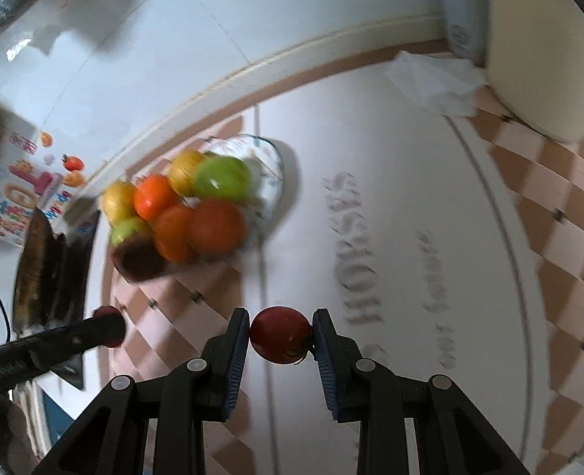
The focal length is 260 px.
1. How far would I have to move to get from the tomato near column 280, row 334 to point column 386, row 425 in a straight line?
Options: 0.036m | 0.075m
0.075m
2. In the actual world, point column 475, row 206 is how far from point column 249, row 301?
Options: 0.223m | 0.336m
0.223m
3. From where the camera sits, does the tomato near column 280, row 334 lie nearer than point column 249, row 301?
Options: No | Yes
Yes
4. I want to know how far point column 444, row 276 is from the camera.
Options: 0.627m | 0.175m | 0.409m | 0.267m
0.175m
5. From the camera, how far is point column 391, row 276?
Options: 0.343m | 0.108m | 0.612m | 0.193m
0.193m
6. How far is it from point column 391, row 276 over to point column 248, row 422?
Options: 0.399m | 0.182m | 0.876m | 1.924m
0.182m
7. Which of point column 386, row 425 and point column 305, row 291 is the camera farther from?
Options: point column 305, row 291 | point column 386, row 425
point column 305, row 291
